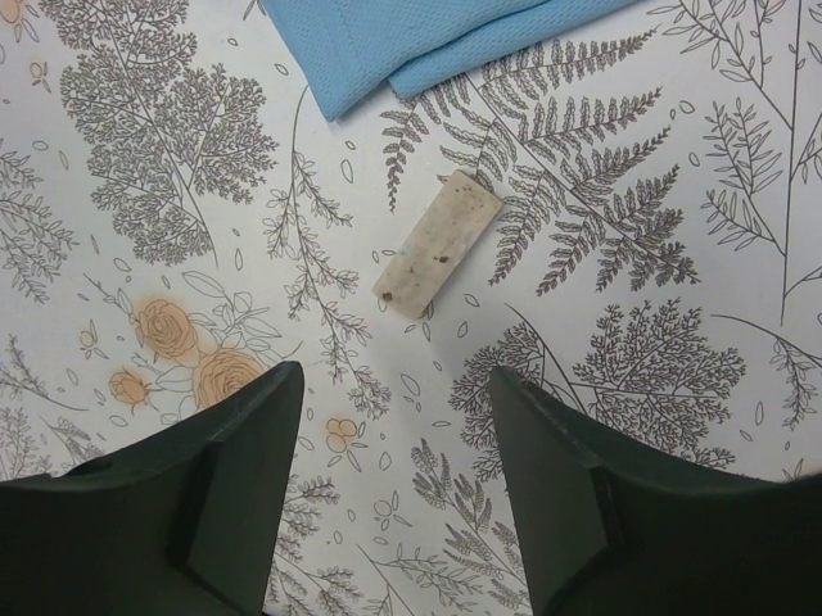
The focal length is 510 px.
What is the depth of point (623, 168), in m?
0.170
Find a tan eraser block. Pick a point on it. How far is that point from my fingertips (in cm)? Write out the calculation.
Where the fingertips would meet: pixel (396, 373), depth ~ 14.9 cm
Tan eraser block: pixel (464, 208), depth ~ 17.2 cm
Forward = object depth - fingertip depth = 17.2 - 14.9 = 2.3 cm
Right of the fingertips ~ 2.3 cm
Down from the fingertips ~ -5.4 cm
Distance = sqrt(forward**2 + right**2 + down**2) = sqrt(2.3**2 + 2.3**2 + (-5.4)**2) = 6.3 cm
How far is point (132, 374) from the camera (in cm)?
23.4
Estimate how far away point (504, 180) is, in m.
0.179
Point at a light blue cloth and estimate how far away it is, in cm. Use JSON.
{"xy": [349, 44], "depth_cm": 16.6}
